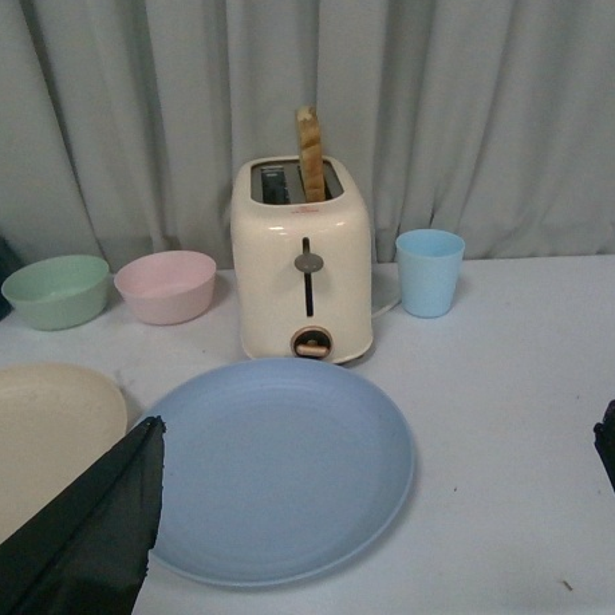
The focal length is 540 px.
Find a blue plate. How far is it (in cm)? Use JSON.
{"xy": [291, 453], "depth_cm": 43.6}
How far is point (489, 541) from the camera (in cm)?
36.9
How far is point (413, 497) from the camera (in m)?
0.40
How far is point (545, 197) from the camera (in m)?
0.68
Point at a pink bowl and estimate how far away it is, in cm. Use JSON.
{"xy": [153, 280], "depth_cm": 66.7}
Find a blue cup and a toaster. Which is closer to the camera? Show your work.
Blue cup: pixel (428, 245), depth ≈ 63.3 cm
Toaster: pixel (303, 253), depth ≈ 45.8 cm
Compare the depths: 45.8 < 63.3
Answer: toaster
